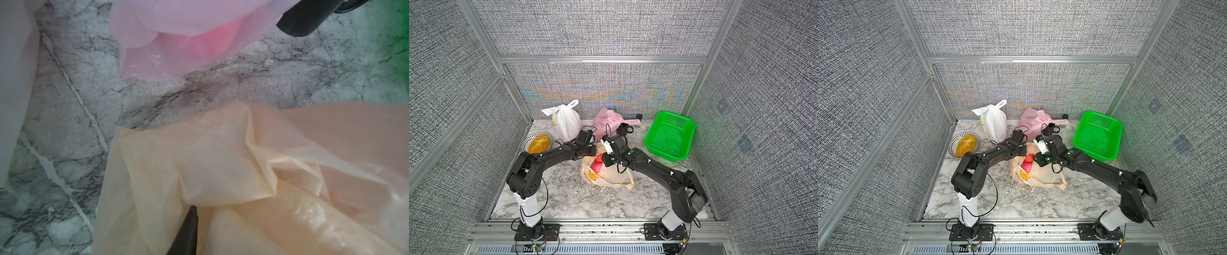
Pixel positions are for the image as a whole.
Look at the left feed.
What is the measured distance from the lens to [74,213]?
0.127m

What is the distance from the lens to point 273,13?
11.9 centimetres

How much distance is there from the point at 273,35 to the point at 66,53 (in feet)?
0.790

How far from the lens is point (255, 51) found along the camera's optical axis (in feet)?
0.601

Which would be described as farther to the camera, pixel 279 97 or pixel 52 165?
pixel 279 97

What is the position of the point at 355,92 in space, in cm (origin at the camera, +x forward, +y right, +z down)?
(20.1, 20.6, -5.0)

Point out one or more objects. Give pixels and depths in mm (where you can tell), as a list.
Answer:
- pink translucent plastic bag [177, 32]
- black cup [303, 19]: 176 mm

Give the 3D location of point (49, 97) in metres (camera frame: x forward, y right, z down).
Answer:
(0.137, -0.153, -0.029)

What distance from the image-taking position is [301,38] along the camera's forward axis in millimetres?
199

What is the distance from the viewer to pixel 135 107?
14.9 cm

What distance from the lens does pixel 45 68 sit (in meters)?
0.140

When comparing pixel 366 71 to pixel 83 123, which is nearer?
pixel 83 123

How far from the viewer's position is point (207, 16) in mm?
77

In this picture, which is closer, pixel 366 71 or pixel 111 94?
pixel 111 94

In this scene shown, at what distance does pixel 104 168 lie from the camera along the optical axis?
136 mm

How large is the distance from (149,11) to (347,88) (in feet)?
0.846

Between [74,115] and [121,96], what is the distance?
0.045 meters

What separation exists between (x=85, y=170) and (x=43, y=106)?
7.0 centimetres
